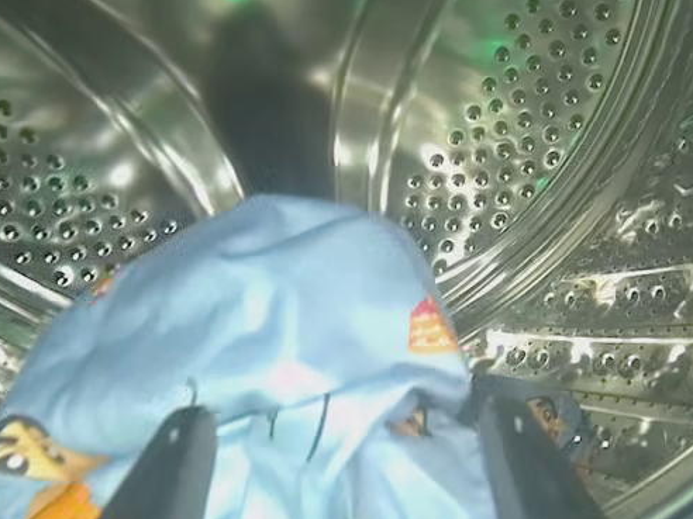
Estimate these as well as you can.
**Question:** Give me the range from the camera to pixel (244, 90).
**Answer:** 15.8 in

**Question:** From this vantage point, how far off is pixel (450, 417)?
**Answer:** 5.7 in

**Question:** Of the two, pixel (286, 329) and pixel (372, 55), which is closest to the camera?
**Answer:** pixel (286, 329)

**Question:** Tell me: pixel (647, 311) or pixel (375, 331), which is nearer the camera?
**Answer:** pixel (375, 331)

**Question:** Quick one: depth of pixel (565, 363)?
**Answer:** 16.3 in

